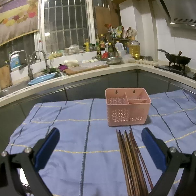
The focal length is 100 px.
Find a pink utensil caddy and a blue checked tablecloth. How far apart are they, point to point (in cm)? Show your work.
Pink utensil caddy: pixel (127, 112), depth ≈ 34.1 cm
Blue checked tablecloth: pixel (69, 129), depth ≈ 37.1 cm
Gap across the image ≈ 22.8 cm
Depth gap = 37.1 - 34.1 = 3.0 cm
Total distance = sqrt(gap across the image^2 + depth gap^2) = sqrt(22.8^2 + 3.0^2) = 23.0 cm
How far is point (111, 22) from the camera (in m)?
1.164
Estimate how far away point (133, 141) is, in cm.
30.9
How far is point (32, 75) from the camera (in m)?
0.840
